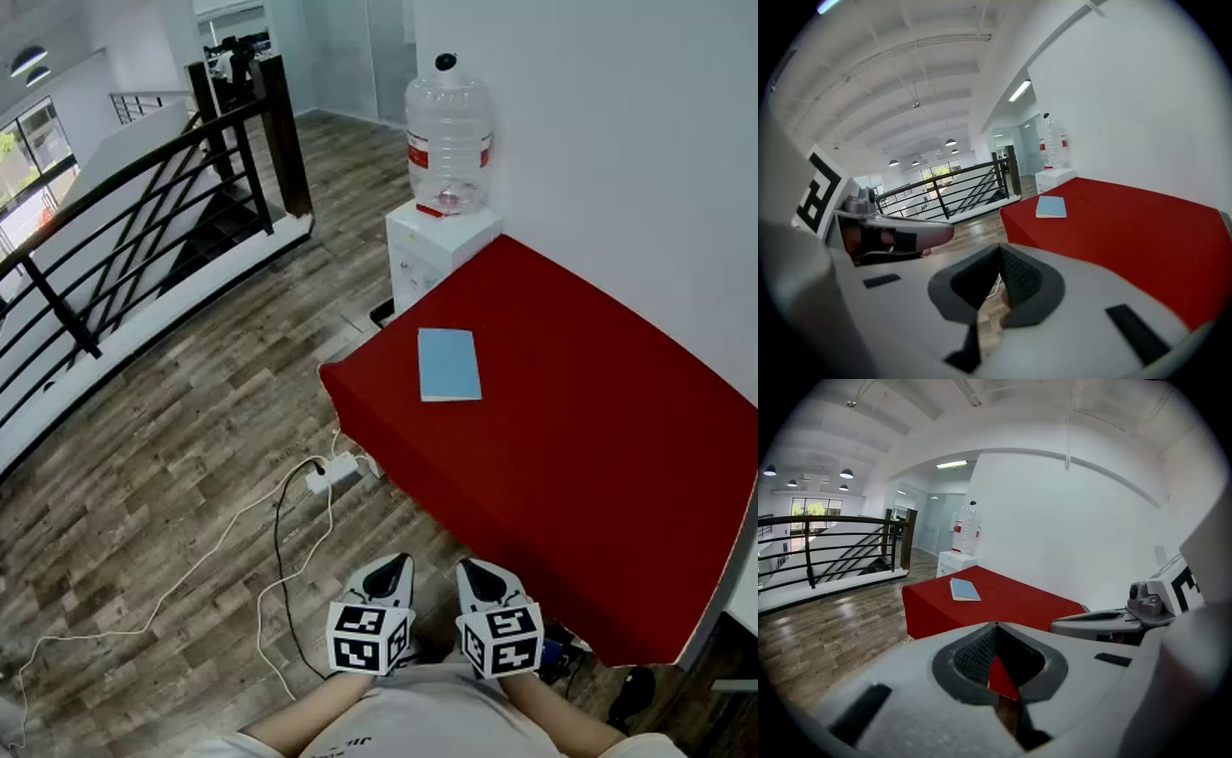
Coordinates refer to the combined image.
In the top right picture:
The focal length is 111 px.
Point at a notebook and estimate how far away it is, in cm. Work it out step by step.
Location: (1050, 207)
Endpoints: (1036, 207), (1065, 207)
Size in the image = 1065 - 1036 = 29 px
Physical size ≈ 15.6 cm
Depth = focal length × physical size / size in the image = 111 × 15.6 / 29 = 59.7 cm
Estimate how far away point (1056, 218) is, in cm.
48.3
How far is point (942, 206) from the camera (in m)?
2.136
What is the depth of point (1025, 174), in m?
5.347
